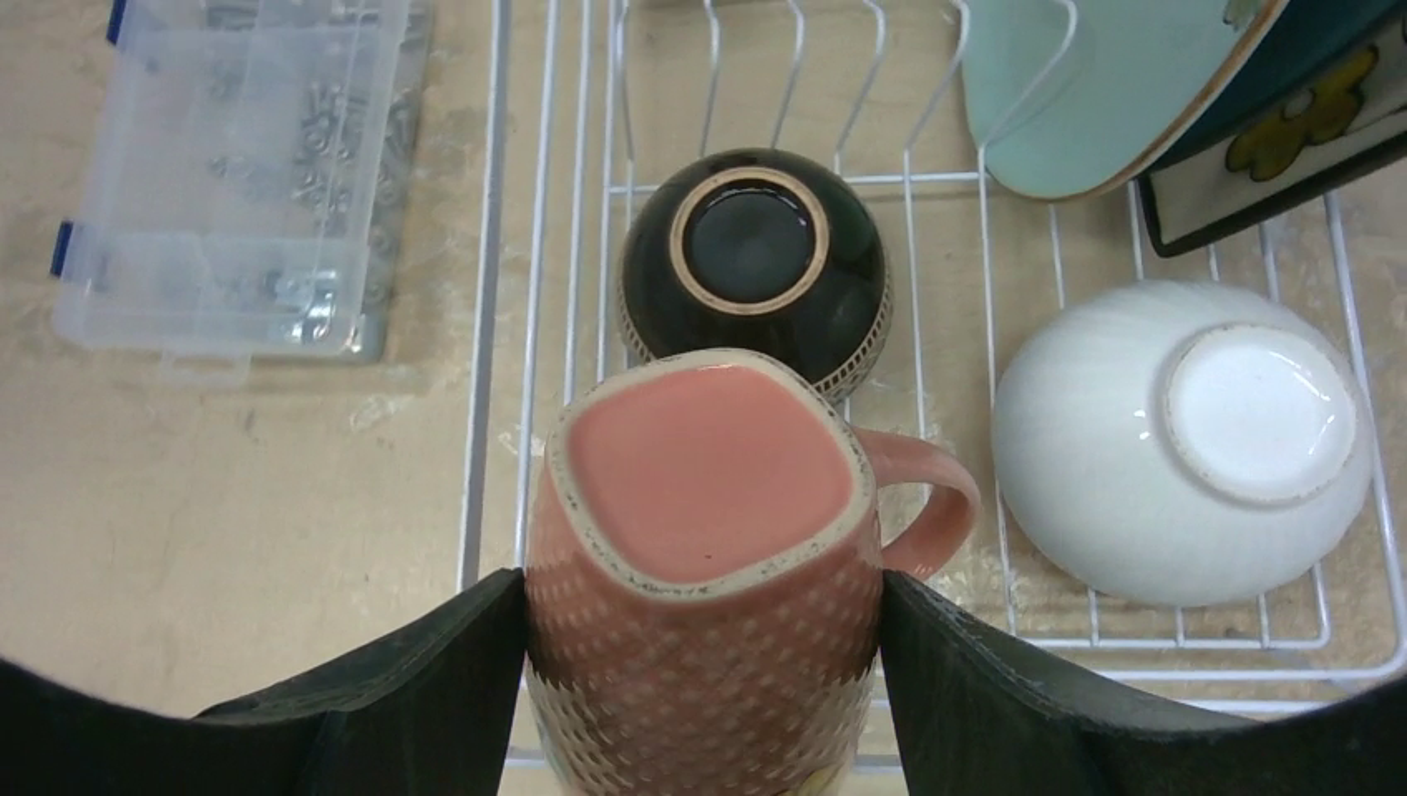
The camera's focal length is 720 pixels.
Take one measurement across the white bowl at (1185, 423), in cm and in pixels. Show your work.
Actual size: about 10.4 cm
Edge pixels: (1183, 282), (1183, 606)
Apparent size = 606 - 282 = 324 px
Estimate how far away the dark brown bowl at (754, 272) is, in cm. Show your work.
Actual size: about 9.7 cm
Edge pixels: (628, 237), (890, 294)
Apparent size = sqrt((890 - 628)^2 + (294 - 237)^2) = 268 px
Depth = focal length * actual size / apparent size = 720 * 9.7 / 268 = 26.1 cm
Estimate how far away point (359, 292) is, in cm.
31.2
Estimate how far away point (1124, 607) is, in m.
0.285
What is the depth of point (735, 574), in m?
0.106
